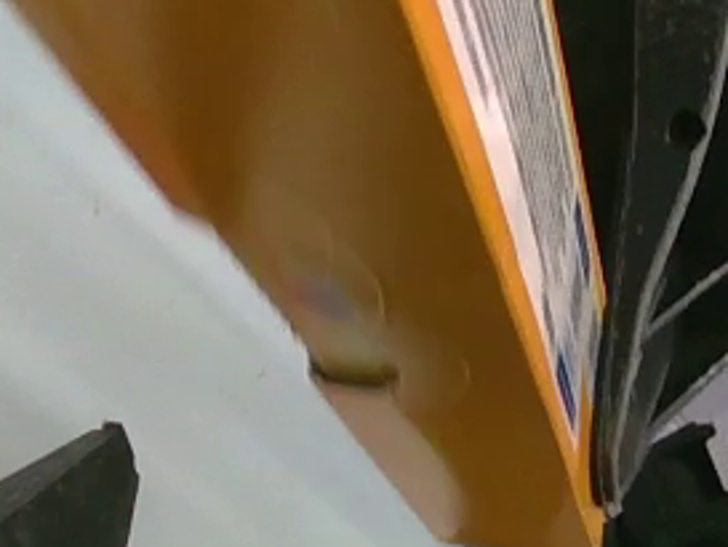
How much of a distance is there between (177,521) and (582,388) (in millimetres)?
363

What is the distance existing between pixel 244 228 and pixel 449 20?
0.038 m

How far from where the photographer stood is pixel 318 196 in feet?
0.398

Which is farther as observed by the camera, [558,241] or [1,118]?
[1,118]

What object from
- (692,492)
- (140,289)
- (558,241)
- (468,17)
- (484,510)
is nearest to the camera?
(468,17)

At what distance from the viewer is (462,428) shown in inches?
6.89

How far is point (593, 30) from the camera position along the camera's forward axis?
0.242 meters

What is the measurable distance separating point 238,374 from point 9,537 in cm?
50.4

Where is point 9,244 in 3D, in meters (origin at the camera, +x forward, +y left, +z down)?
(0.569, 0.187, -0.015)

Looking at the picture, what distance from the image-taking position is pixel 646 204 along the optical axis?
0.730 ft

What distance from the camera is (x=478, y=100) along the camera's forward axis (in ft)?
0.383

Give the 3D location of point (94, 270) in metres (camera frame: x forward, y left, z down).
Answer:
(0.596, 0.149, -0.001)

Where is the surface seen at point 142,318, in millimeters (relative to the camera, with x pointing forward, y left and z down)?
(593, 123, 26)

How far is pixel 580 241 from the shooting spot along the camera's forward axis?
185 millimetres

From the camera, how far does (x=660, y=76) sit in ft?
0.742

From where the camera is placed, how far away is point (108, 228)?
24.63 inches

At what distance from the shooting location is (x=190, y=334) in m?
0.610

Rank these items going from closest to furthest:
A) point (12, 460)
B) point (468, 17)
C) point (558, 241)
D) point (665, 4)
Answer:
point (468, 17)
point (558, 241)
point (665, 4)
point (12, 460)

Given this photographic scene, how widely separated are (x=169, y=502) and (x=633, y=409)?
1.150ft

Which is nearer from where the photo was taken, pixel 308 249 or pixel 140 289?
pixel 308 249

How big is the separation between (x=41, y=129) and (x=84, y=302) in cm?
13.1

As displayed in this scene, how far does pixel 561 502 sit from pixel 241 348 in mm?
445

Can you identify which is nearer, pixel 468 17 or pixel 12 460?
pixel 468 17
